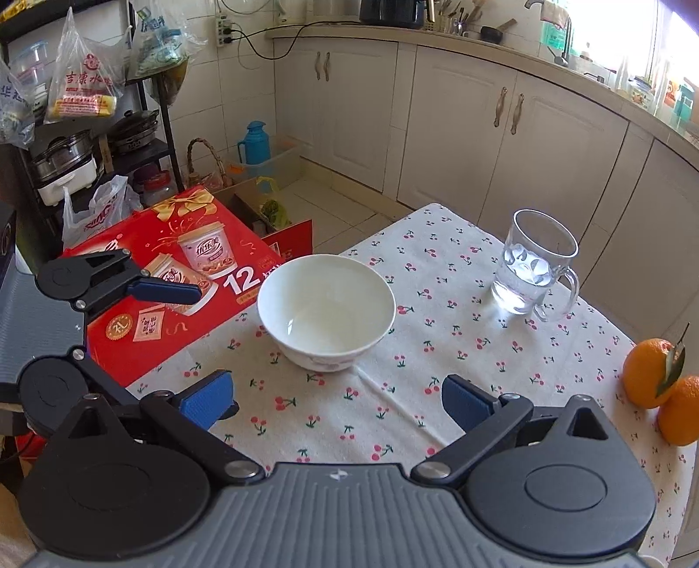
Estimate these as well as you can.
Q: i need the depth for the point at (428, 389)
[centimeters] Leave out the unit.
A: 27.1
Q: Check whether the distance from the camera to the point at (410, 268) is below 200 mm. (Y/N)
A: N.
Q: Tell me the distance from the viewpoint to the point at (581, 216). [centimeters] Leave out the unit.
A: 79.2
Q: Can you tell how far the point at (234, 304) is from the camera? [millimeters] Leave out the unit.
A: 361
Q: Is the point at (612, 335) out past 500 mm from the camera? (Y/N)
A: N.
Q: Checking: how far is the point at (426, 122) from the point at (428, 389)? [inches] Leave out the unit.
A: 42.6
